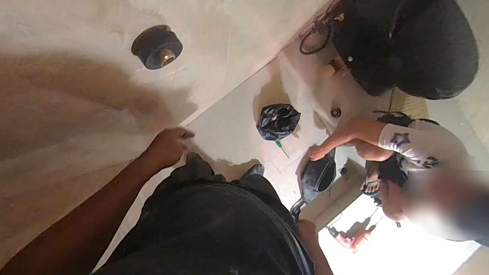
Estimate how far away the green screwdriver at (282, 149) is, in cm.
144.8
